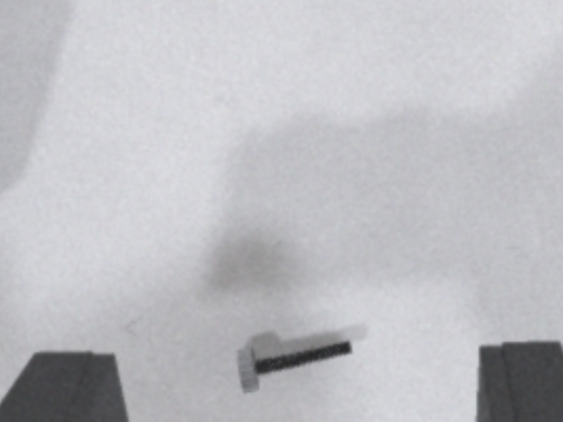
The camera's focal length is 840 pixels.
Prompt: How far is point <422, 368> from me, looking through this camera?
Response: 6.0 in.

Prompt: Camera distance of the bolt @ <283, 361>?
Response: 5.9 in.

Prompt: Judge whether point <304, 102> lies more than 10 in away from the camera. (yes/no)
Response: No.

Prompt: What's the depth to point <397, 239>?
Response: 5.9 in.

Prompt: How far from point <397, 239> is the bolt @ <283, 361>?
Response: 1.1 in.

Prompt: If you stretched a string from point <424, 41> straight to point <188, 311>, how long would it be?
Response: 2.5 in.

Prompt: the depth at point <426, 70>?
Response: 5.8 in.

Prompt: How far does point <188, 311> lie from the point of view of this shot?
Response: 6.0 in.

